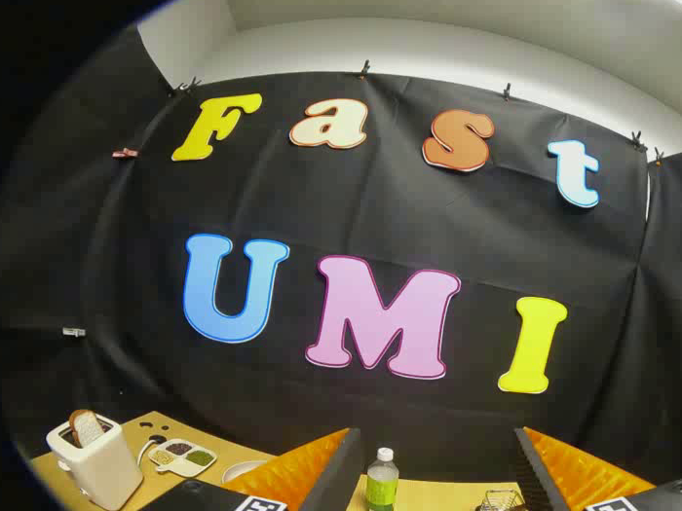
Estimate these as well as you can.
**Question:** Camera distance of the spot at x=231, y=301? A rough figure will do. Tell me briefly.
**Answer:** The depth of the spot at x=231, y=301 is 86 cm.

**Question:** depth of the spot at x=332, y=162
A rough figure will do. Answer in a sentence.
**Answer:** From the viewpoint of this photo, the spot at x=332, y=162 is 90 cm away.

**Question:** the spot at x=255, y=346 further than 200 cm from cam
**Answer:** Nope

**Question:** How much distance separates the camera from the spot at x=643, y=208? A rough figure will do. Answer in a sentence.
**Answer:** Judging by eye, the spot at x=643, y=208 is 73 cm from the camera.

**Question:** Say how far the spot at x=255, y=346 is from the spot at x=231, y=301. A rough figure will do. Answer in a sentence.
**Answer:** As the crow flies, the spot at x=255, y=346 to the spot at x=231, y=301 is 16 cm.

